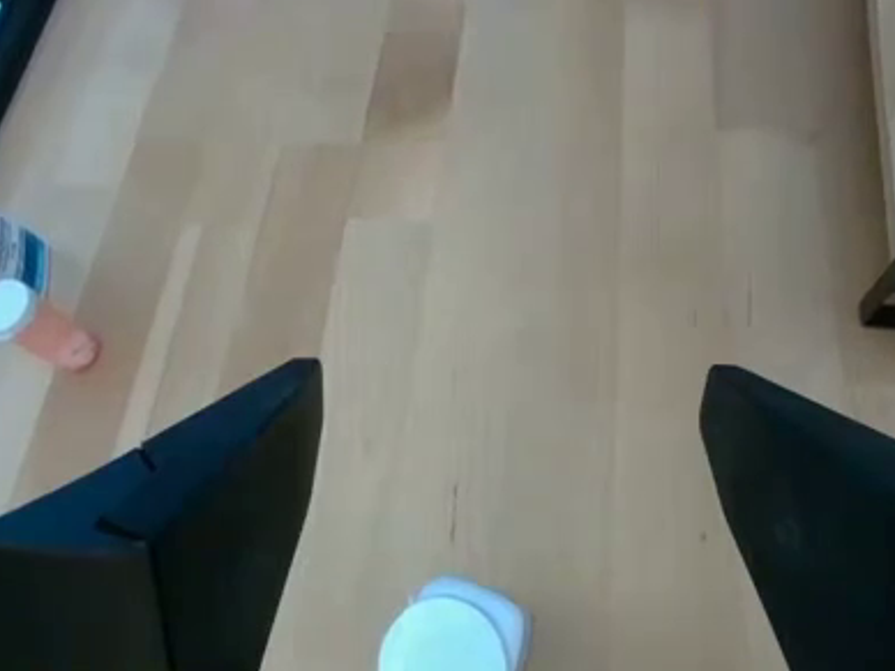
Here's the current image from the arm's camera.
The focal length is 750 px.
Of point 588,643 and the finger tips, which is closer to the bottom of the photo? point 588,643
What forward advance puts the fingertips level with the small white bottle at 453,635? 7.7 centimeters
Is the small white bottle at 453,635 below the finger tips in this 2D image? yes
